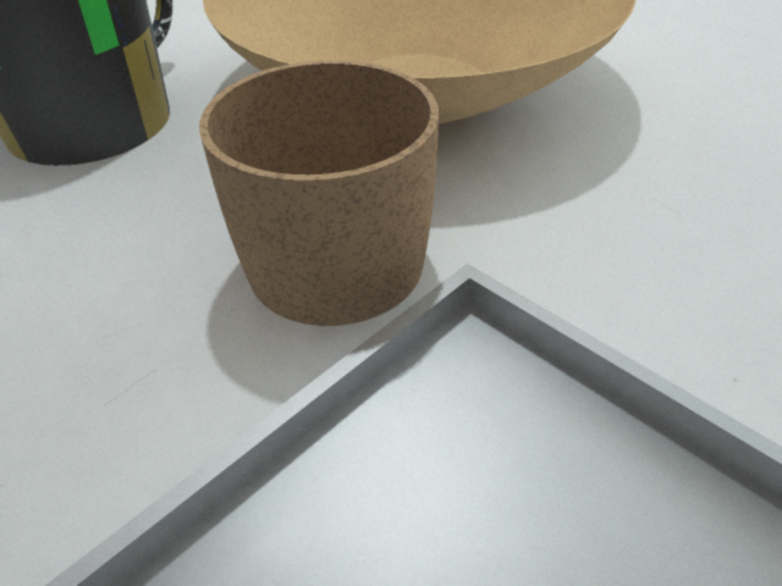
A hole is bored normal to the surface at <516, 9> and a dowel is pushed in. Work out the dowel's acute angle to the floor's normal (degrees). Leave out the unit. 38
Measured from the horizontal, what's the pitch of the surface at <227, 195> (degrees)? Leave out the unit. 88
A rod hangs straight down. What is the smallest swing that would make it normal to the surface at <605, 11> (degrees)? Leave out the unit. 50
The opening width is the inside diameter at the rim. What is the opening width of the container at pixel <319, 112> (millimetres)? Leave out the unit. 77
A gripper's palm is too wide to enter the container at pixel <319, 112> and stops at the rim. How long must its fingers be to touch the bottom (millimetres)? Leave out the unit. 64
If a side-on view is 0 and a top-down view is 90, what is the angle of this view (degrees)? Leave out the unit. 44
